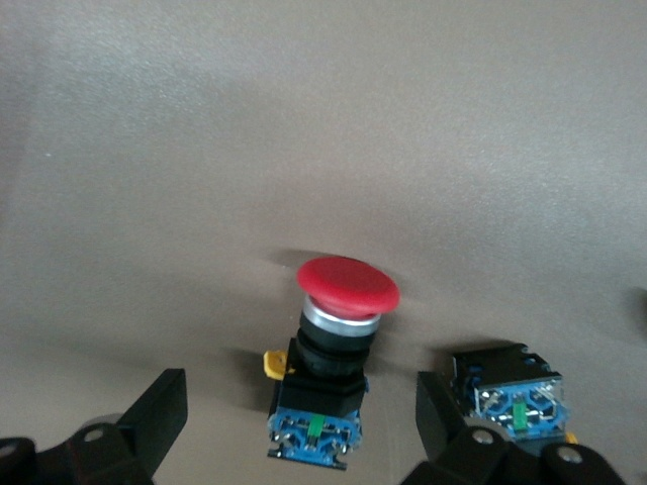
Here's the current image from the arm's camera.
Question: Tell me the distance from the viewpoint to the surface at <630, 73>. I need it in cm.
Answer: 14.4 centimetres.

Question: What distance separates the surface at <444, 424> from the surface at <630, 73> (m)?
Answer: 0.143 metres.

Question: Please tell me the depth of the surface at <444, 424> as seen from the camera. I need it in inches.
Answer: 4.5 inches.

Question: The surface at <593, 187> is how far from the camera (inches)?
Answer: 6.1 inches.

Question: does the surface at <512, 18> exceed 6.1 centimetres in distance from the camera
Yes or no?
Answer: Yes.

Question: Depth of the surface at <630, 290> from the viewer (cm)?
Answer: 16.5 centimetres.

